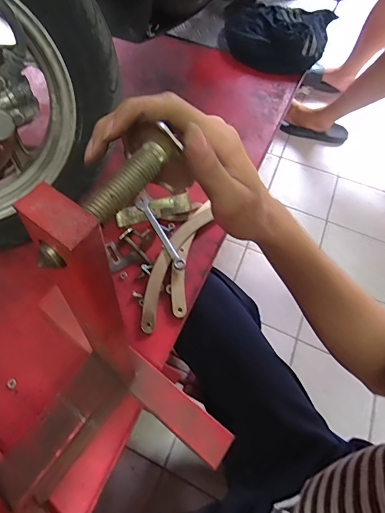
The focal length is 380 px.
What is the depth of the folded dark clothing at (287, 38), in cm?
89.6
